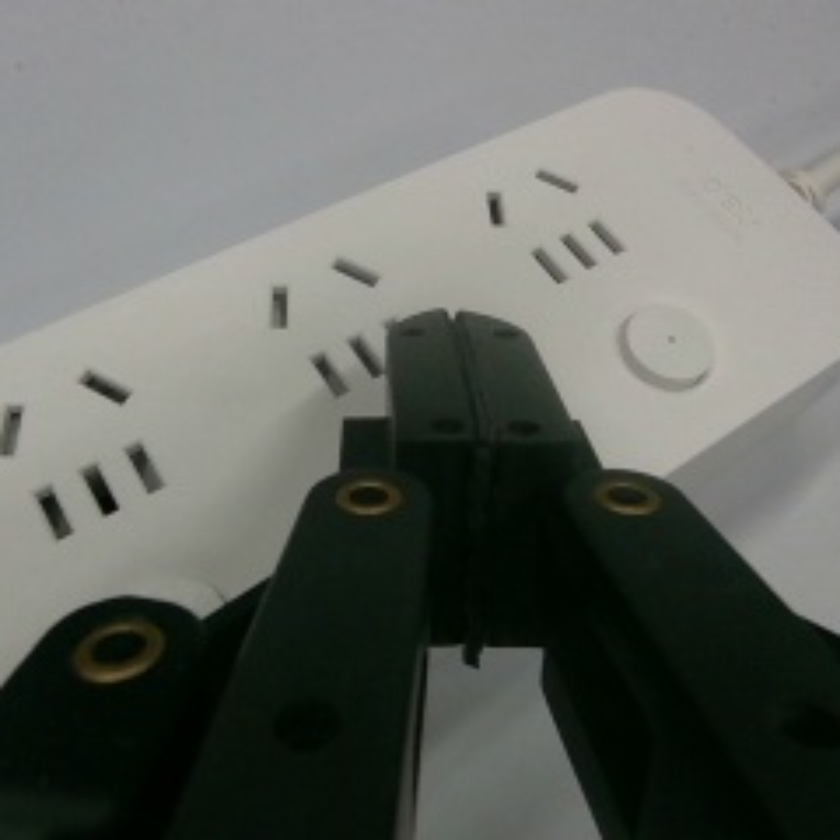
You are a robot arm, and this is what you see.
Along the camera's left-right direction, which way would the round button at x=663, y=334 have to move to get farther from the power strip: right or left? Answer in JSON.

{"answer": "right"}

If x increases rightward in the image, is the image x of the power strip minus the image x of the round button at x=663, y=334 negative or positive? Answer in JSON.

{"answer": "negative"}

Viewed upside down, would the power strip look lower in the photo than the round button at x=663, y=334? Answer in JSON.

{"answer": "no"}

